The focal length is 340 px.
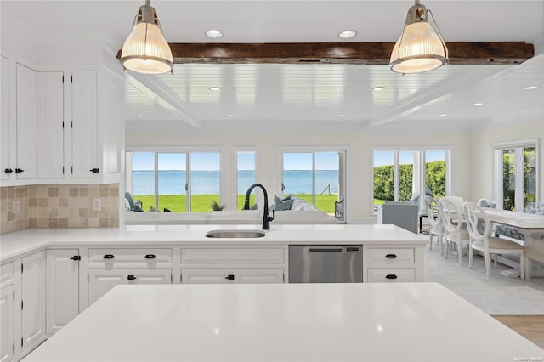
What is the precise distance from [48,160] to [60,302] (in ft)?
3.88

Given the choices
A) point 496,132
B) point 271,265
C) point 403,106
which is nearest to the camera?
point 271,265

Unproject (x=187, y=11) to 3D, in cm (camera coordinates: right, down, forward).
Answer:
(-63, -126, 252)

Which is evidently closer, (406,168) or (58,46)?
(58,46)

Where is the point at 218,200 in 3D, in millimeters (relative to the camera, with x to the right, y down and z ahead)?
(-1338, 495, 8422)

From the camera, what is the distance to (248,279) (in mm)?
2627

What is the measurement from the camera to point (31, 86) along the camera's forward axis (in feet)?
9.21

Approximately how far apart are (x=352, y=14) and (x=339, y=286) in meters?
2.12

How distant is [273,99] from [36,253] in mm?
3995

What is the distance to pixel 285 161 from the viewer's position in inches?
333

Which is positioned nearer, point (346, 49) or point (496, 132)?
point (346, 49)

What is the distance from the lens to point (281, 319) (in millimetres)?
1058

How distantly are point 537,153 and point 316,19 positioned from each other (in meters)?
6.10

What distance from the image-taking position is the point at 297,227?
3246 millimetres

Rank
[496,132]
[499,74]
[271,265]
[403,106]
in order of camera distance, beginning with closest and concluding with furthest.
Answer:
1. [271,265]
2. [499,74]
3. [403,106]
4. [496,132]

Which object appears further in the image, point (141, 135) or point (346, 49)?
point (141, 135)

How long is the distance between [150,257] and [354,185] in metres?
6.61

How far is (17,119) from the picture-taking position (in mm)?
2643

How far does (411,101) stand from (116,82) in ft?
14.9

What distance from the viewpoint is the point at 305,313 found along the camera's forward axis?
1.09 m

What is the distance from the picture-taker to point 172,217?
4.18 meters

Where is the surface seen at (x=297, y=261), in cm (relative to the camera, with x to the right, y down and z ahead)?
(19, 62, 264)

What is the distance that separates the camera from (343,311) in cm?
111
